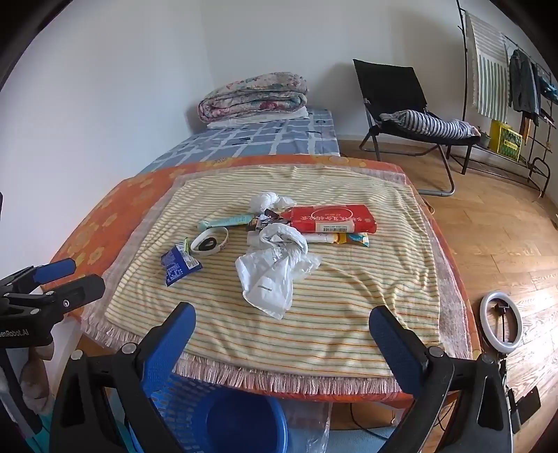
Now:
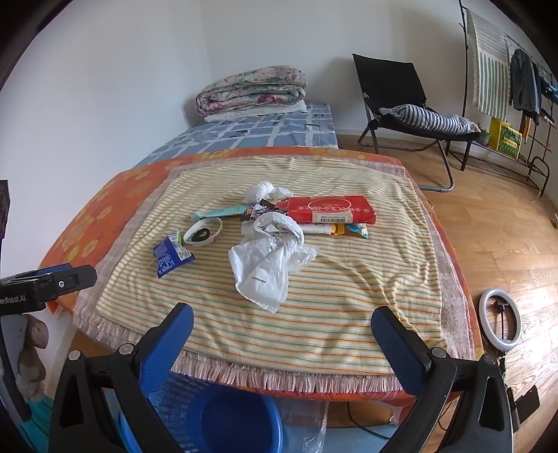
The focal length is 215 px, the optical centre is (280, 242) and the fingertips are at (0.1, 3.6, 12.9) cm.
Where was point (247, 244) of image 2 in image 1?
[253, 254]
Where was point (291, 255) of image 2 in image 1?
[295, 264]
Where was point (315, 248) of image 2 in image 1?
[318, 257]
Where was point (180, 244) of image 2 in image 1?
[187, 253]
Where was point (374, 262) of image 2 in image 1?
[374, 270]
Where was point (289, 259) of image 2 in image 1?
[293, 268]
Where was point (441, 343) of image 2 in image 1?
[439, 346]
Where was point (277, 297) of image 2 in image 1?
[283, 304]
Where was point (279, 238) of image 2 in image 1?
[284, 248]
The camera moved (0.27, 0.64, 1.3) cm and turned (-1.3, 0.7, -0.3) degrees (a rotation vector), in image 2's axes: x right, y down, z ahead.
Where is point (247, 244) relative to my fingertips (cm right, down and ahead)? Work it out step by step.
Match in image 1: (253, 254)
Lens distortion: small
Corrected for the turn = (253, 254) rotated by (1.3, -0.7, 0.3) degrees = (250, 249)
Shift in y = 249 - 244 = 5 px, too small to triangulate
Estimated depth: about 26.9 cm
Right of the camera = (x - centre x) * depth / focal length = (247 - 280) * 26.9 / 215 = -4.1 cm
Down from the camera = (y - centre y) * depth / focal length = (244 - 242) * 26.9 / 215 = 0.3 cm
From the fingertips = (right, down, depth) - fingertips = (-4.1, 0.3, 26.9) - (0.1, 3.6, 12.9) = (-4.2, -3.3, 14.0) cm
Would closing now pinch that exact spot? no
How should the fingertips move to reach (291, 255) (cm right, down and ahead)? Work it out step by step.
Match in image 1: (295, 264)
Lens distortion: small
Corrected for the turn = (295, 264) rotated by (1.3, -0.7, 0.3) degrees = (292, 259)
Shift in y = 259 - 255 = 4 px, too small to triangulate
Estimated depth: about 26.4 cm
Right of the camera = (x - centre x) * depth / focal length = (291 - 280) * 26.4 / 215 = 1.4 cm
Down from the camera = (y - centre y) * depth / focal length = (255 - 242) * 26.4 / 215 = 1.6 cm
From the fingertips = (right, down, depth) - fingertips = (1.4, 1.6, 26.4) - (0.1, 3.6, 12.9) = (1.3, -2.0, 13.5) cm
Would closing now pinch that exact spot? no
